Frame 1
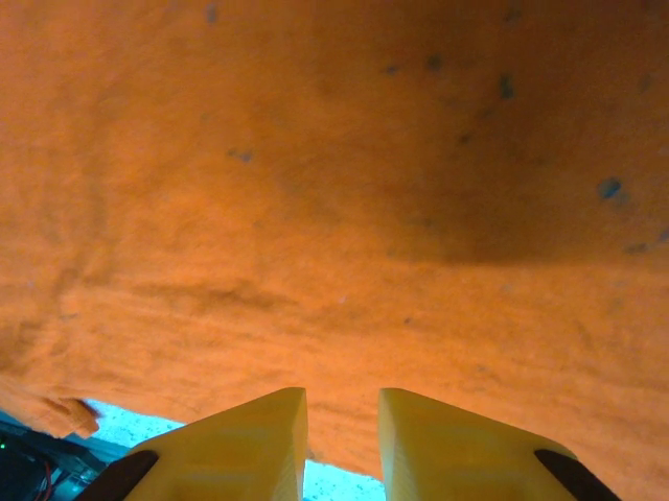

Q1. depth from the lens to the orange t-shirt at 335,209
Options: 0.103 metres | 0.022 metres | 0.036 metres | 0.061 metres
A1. 0.103 metres

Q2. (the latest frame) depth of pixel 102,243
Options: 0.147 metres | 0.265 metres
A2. 0.147 metres

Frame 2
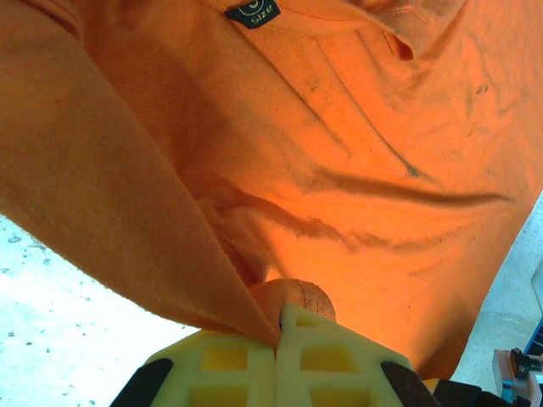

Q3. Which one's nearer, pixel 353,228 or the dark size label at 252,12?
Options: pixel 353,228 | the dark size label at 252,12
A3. the dark size label at 252,12

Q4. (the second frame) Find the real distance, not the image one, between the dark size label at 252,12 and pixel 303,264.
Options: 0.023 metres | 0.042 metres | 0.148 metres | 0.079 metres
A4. 0.148 metres

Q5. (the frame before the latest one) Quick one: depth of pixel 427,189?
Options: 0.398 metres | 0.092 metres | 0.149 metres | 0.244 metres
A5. 0.092 metres

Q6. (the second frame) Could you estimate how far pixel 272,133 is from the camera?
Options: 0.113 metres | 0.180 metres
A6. 0.180 metres

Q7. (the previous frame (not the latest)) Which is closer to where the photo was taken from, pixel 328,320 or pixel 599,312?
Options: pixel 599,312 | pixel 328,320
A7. pixel 599,312

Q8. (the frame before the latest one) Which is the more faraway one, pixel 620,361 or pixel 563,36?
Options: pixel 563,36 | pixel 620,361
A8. pixel 620,361

